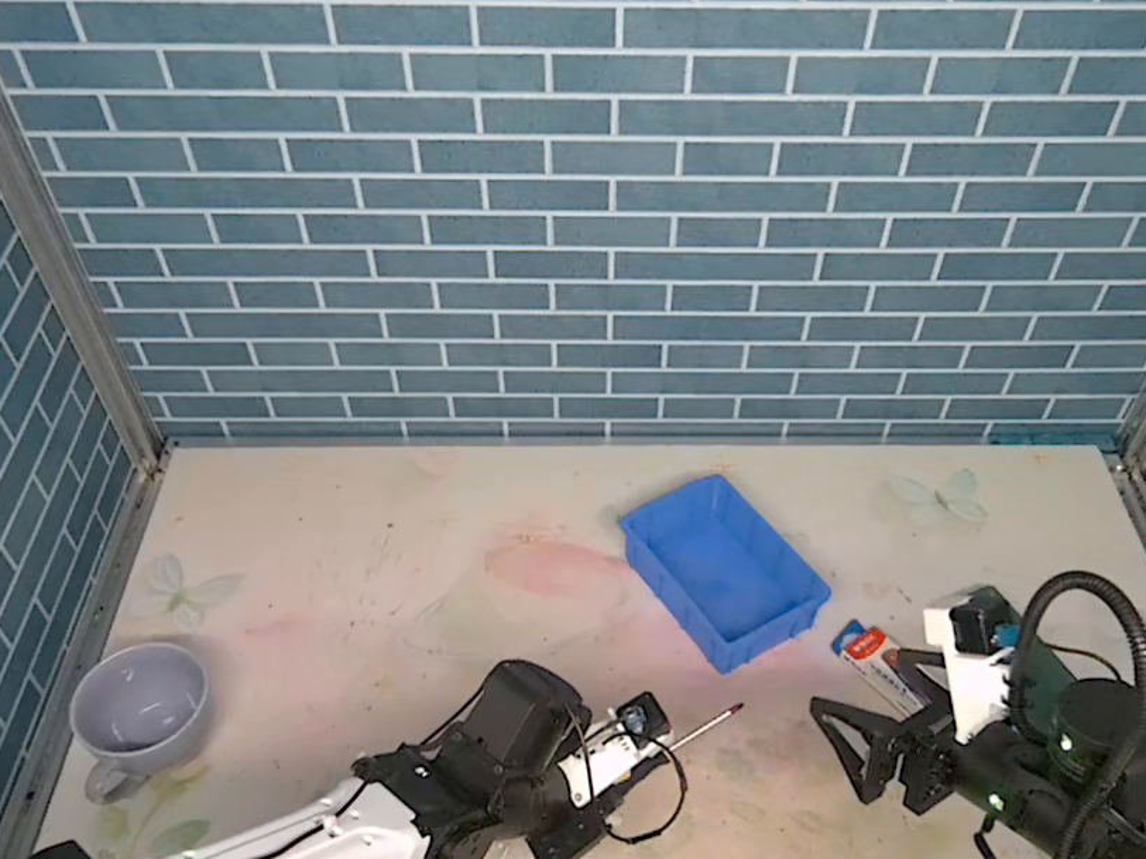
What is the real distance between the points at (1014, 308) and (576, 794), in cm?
72.4
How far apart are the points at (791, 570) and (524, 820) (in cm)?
45.7
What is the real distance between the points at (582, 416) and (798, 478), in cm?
26.7
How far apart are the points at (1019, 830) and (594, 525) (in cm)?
59.7
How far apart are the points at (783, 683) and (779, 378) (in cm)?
36.9
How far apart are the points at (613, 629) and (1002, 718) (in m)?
0.449
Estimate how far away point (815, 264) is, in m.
1.081
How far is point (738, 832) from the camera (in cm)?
92.9
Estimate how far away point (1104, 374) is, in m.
1.202
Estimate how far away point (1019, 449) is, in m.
1.260
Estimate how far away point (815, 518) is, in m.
1.172
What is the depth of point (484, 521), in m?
1.157
